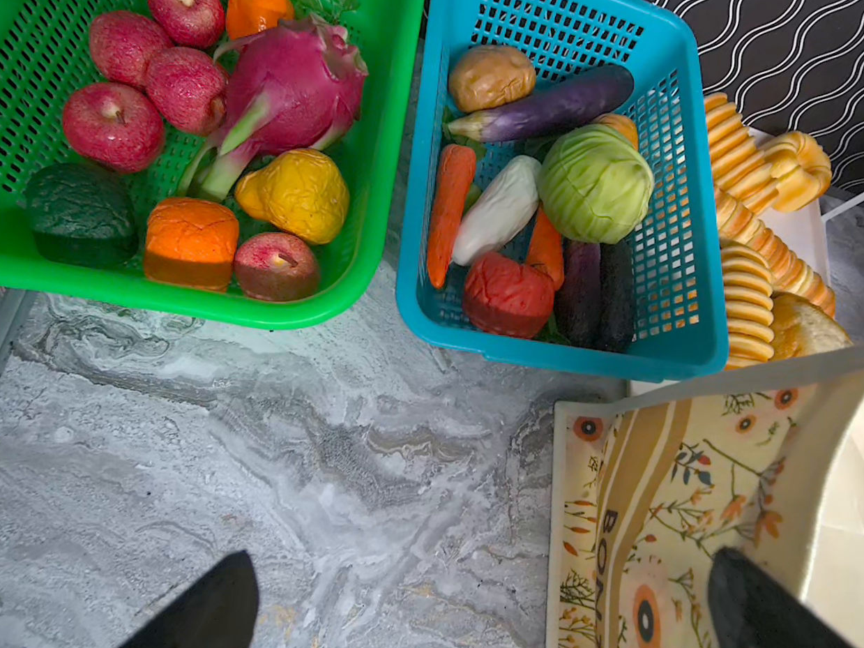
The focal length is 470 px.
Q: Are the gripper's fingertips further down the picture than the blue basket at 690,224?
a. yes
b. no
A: a
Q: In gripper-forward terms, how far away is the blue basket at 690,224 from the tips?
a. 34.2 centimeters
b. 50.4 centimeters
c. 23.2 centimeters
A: a
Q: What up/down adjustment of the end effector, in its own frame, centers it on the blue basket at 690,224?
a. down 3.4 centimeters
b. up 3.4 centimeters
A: a
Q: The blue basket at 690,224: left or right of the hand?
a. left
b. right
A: b
